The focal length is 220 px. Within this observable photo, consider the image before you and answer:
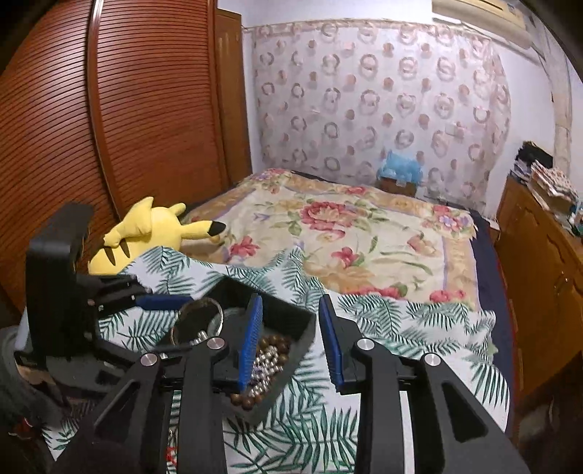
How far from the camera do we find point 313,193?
1248 mm

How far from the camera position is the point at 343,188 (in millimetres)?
1266

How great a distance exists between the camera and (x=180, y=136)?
36.81 inches

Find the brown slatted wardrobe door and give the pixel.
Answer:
[109, 128]

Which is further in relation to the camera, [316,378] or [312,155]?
[312,155]

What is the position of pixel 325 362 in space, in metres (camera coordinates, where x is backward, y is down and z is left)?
(-0.230, 0.133, -0.040)

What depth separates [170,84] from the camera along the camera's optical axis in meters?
0.756

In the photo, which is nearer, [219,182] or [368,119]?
[219,182]

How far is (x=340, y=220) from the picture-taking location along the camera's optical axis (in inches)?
39.82

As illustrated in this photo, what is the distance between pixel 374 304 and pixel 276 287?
277 mm

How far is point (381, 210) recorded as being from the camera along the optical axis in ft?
3.478

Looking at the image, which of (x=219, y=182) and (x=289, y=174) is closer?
(x=219, y=182)

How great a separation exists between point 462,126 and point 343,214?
1330 mm

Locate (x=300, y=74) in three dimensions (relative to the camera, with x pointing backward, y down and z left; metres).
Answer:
(-1.553, -1.505, -0.085)

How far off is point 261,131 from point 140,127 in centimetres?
152.5

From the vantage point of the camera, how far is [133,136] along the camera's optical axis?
2.316 ft

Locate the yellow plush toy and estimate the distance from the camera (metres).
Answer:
[146,233], 0.617 metres

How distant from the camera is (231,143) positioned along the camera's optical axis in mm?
1275

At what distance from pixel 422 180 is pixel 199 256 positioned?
1756 millimetres
